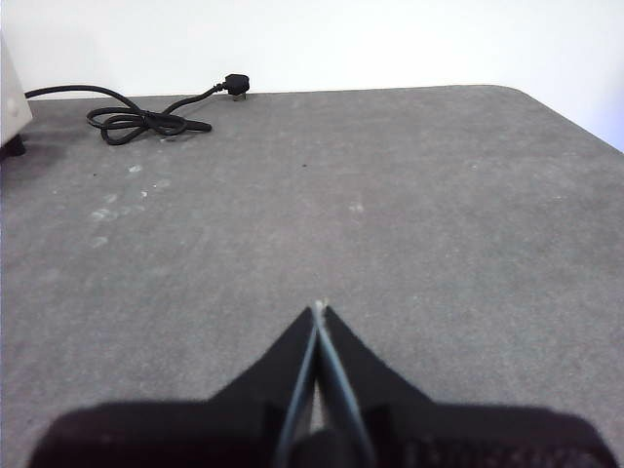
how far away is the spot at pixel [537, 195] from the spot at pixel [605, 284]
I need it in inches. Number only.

5.2

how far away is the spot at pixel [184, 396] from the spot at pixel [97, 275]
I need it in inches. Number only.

5.5

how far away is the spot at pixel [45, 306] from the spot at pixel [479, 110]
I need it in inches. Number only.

23.3

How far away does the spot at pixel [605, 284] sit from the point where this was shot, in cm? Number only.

32.2

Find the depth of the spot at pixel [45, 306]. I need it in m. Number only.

0.305

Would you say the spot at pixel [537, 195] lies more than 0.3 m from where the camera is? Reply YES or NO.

YES

